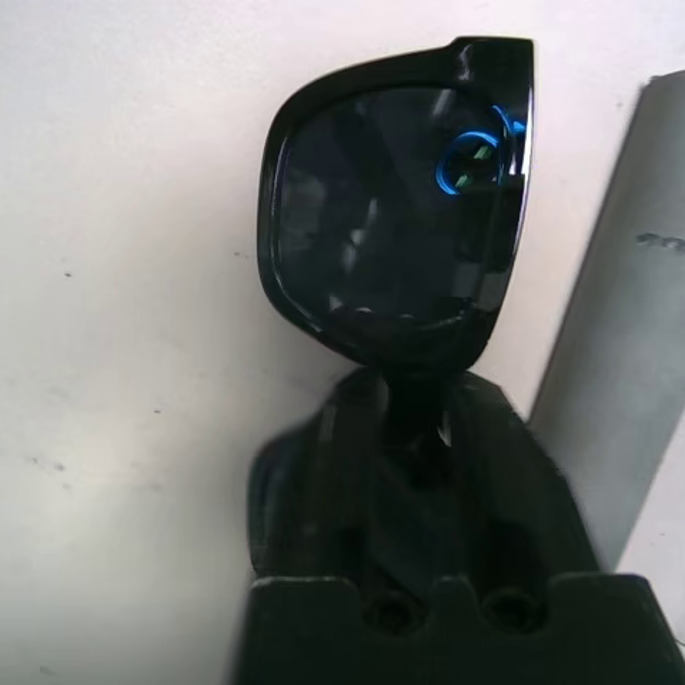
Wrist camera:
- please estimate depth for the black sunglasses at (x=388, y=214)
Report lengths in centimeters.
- 11.2 cm
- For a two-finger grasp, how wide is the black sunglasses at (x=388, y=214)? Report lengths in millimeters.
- 52 mm
